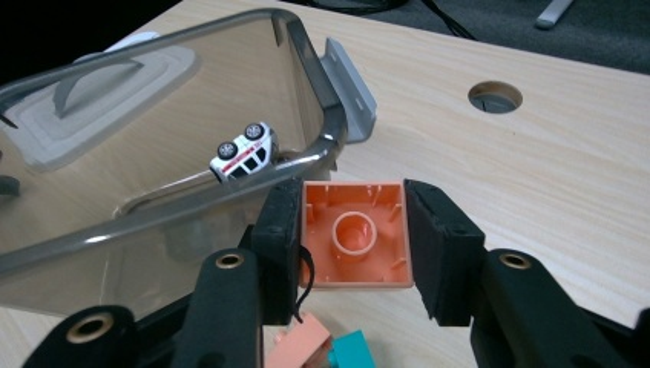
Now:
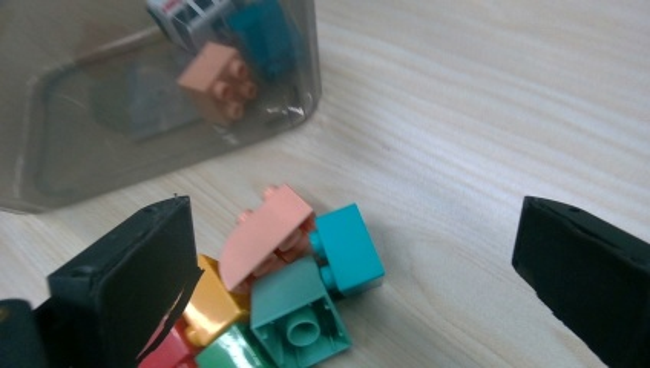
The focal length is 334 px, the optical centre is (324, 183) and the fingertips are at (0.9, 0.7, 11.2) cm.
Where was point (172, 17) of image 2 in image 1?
[228, 175]
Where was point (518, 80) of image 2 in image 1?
[483, 222]
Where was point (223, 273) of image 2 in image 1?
out of view
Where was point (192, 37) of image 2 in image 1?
[239, 188]
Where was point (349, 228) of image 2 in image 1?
[355, 349]
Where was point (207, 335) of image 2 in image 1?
out of view
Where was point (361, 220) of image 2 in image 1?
[364, 342]
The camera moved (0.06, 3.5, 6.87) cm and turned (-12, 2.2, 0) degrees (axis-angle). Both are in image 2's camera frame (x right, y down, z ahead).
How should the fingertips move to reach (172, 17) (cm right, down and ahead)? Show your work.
Match in image 1: (228, 175)
Lens distortion: small
With the camera's turn undone = (228, 175) rotated by (12, -2.2, 0) degrees = (211, 103)
Shift in y = 103 - 17 = 86 px
Pixels from centre = 103 - 183 = -80 px
Depth = (focal length × move down - pixels from centre × move ahead) / shift = (334 × 3.5 - (-80) × 6.87) / 86 = (1169 - (-549.6)) / 86 = 1718.6 / 86 = 20.0 cm
Right of the camera = (x - centre x) × depth / focal length = (172 - 324) × 20.0 / 334 = -9.1 cm
Down from the camera = (y - centre y) × depth / focal length = (17 - 183) × 20.0 / 334 = -9.9 cm
Offset = (right, down, depth) - fingertips = (-9.1, -9.9, 20.0) - (0.9, 0.7, 11.2) = (-10.0, -10.6, 8.8) cm
Would the fingertips close on that exact spot? no
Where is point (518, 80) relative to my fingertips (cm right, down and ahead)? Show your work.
Match in image 1: (483, 222)
Lens distortion: small
With the camera's turn undone = (483, 222) rotated by (12, -2.2, 0) degrees = (467, 152)
Shift in y = 152 - 80 = 72 px
Pixels from centre = 152 - 183 = -31 px
Depth = (focal length × move down - pixels from centre × move ahead) / shift = (334 × 3.5 - (-31) × 6.87) / 72 = (1169 - (-212.97)) / 72 = 1381.97 / 72 = 19.2 cm
Right of the camera ≈ 11.3 cm
Down from the camera ≈ -6.0 cm
Offset = (right, down, depth) - fingertips = (11.3, -6.0, 19.2) - (0.9, 0.7, 11.2) = (10.4, -6.7, 8.0) cm
Would the fingertips close on that exact spot? no
